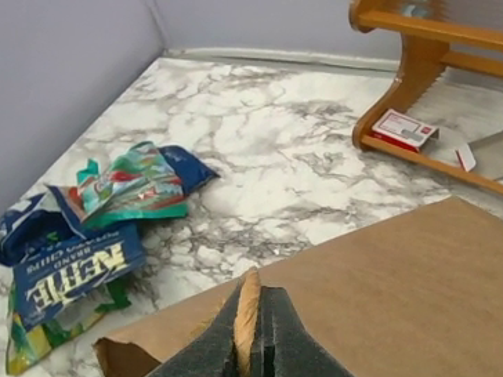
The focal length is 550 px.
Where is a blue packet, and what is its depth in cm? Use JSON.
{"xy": [67, 271], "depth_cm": 56.6}
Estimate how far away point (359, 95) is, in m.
0.725
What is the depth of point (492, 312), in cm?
28.0
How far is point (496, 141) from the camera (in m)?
0.580
